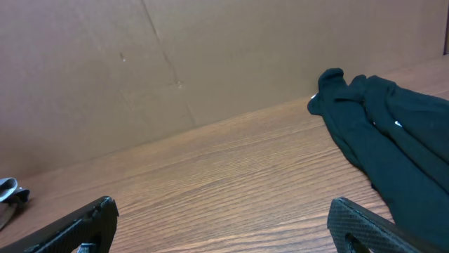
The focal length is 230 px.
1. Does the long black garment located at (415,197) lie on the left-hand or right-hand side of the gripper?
Right
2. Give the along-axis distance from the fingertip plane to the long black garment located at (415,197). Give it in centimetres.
12.3 cm
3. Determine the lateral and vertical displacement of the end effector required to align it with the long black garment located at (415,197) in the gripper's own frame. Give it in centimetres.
21.3 cm right and 10.5 cm down
